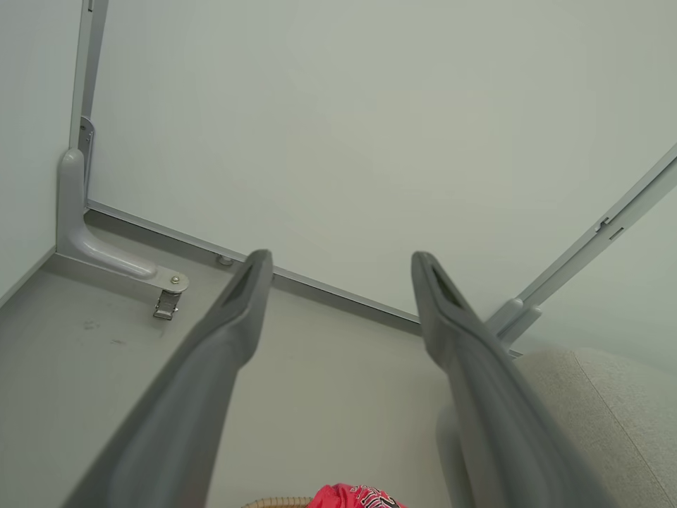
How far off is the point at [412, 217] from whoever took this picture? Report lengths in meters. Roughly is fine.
The depth is 0.70 m.

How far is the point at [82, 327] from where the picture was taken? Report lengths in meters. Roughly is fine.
0.55 m.

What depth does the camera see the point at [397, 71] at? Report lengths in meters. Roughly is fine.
Close to 0.53 m.

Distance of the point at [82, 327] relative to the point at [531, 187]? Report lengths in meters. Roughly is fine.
They're about 0.85 m apart.

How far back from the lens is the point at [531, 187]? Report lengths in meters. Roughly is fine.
Depth: 0.67 m.

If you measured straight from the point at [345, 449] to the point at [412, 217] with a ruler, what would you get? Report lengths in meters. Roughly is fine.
Looks like 0.45 m.

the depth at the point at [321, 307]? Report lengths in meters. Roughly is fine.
I'd say 0.87 m.

